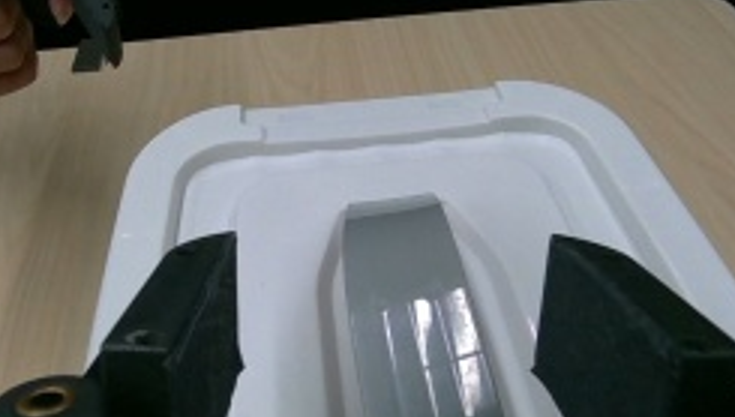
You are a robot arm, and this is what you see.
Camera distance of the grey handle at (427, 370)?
0.120 m
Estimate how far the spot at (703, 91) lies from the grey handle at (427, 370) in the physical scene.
0.427 m
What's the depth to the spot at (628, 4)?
0.556 m
